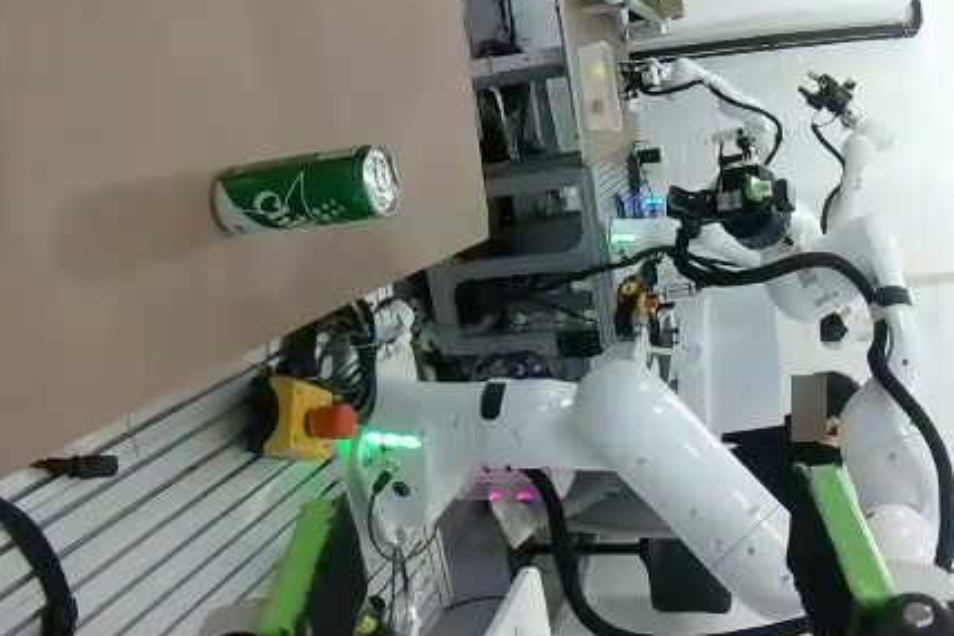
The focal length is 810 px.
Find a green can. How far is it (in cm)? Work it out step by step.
Pixel: (353, 181)
Edge pixels: (301, 156), (310, 224)
Size in the image = √((310 - 301)² + (224 - 156)²) = 69 px
Physical size ≈ 4.9 cm
Depth = focal length × physical size / size in the image = 810 × 4.9 / 69 = 57.5 cm
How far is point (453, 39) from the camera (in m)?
1.055
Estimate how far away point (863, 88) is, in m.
3.906
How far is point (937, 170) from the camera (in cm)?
386.1
